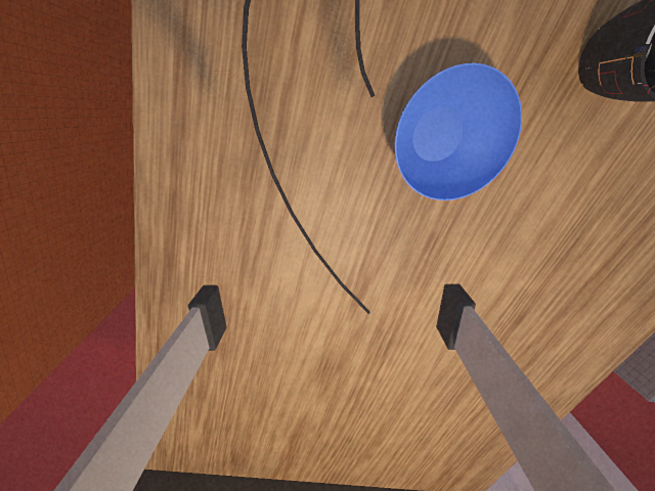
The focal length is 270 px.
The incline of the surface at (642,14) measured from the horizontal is 87 deg.
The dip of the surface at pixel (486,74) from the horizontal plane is 70 deg.
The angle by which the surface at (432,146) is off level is 0 deg.
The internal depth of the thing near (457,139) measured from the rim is 4.3 centimetres.
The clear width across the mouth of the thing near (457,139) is 11.3 centimetres.
